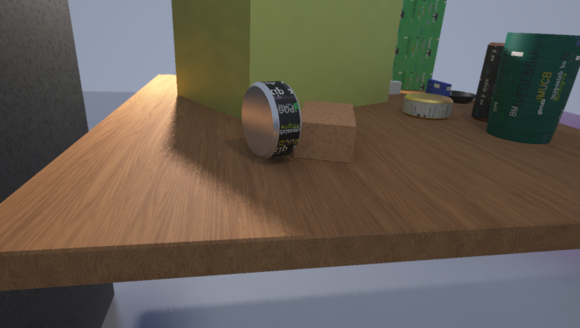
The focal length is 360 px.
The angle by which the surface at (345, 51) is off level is 90°.
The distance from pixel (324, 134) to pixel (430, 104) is 31 centimeters.
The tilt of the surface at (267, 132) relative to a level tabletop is 90°.
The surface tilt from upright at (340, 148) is 0°.
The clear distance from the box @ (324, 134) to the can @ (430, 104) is 18 centimeters.
